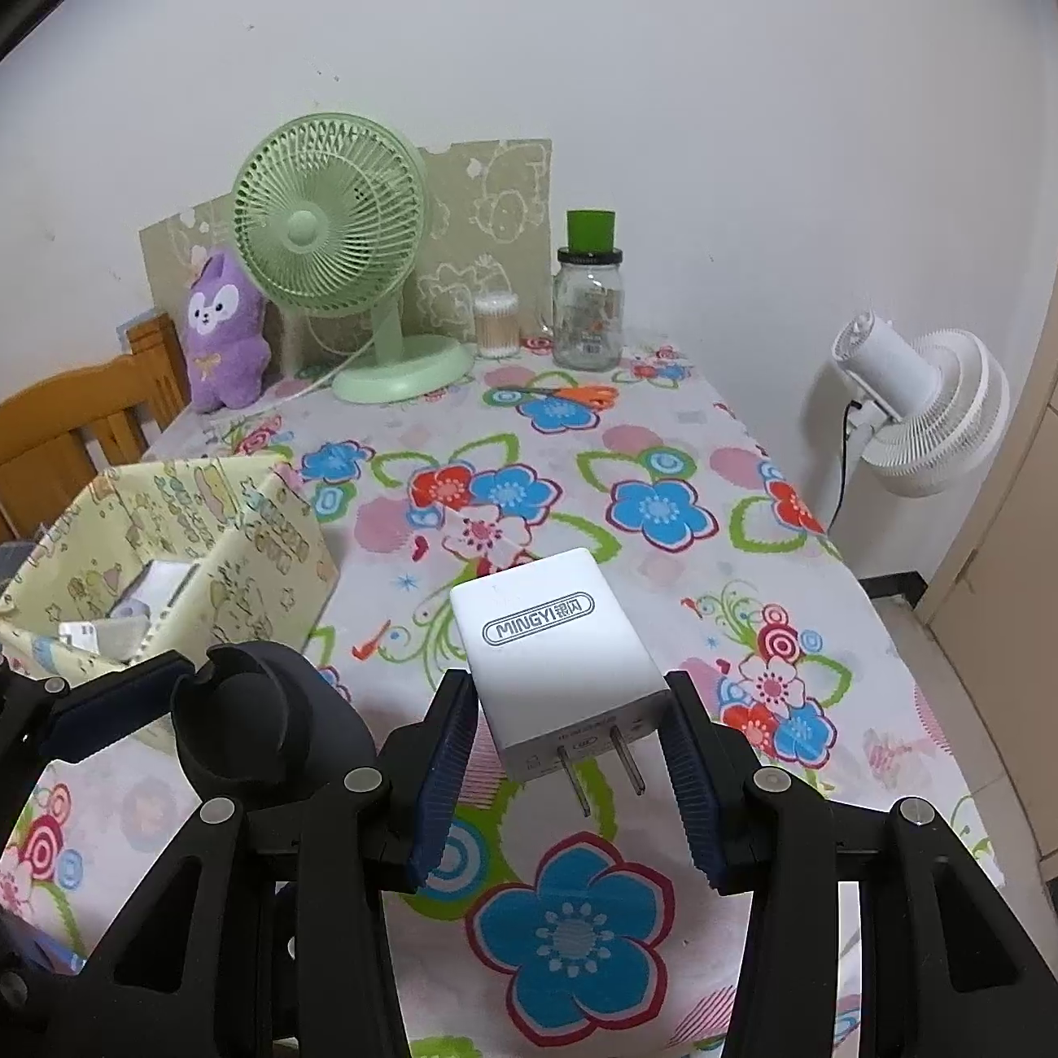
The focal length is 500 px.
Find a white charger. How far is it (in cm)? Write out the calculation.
Pixel: (568, 681)
Edge pixels: (485, 713), (649, 656)
Apparent size = √((649 − 485)² + (713 − 656)²) = 174 px
Real size ≈ 3.7 cm
Depth = focal length × real size ÷ apparent size = 500 × 3.7 ÷ 174 = 10.6 cm
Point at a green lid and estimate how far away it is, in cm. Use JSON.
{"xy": [591, 229], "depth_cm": 44.4}
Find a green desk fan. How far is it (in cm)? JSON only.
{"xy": [328, 200], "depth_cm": 31.7}
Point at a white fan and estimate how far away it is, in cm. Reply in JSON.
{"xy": [934, 413], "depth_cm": 53.8}
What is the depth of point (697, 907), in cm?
17.0
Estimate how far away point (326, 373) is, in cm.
58.2
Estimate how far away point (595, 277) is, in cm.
47.7
